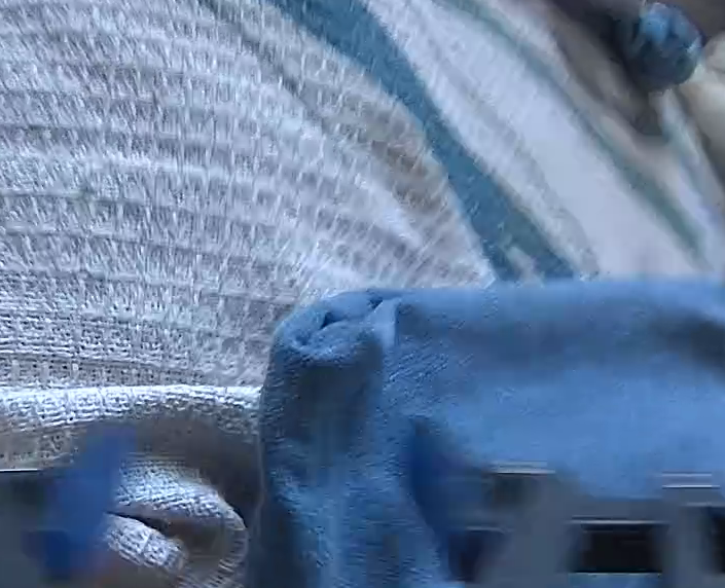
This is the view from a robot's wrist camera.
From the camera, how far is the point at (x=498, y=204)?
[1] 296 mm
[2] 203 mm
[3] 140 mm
[1]

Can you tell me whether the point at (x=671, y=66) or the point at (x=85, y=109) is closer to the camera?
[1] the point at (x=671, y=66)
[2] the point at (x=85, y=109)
[2]

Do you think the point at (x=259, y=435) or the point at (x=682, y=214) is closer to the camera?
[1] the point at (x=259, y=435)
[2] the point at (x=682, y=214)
[1]

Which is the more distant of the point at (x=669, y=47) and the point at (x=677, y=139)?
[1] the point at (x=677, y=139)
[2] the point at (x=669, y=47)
[1]

